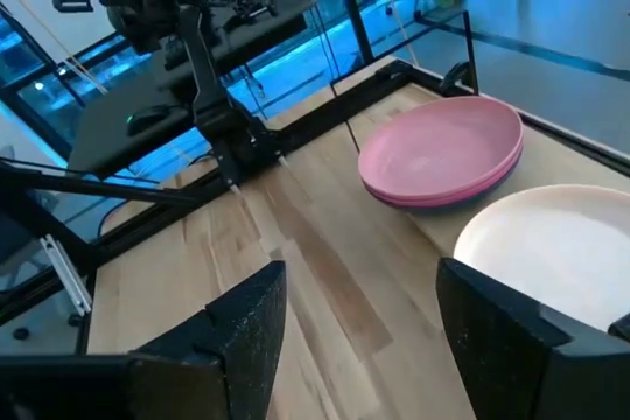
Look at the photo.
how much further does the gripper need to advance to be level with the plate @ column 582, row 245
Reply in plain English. That'd be 221 mm.
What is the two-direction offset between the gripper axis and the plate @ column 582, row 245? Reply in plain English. Go 226 mm right and 97 mm down.
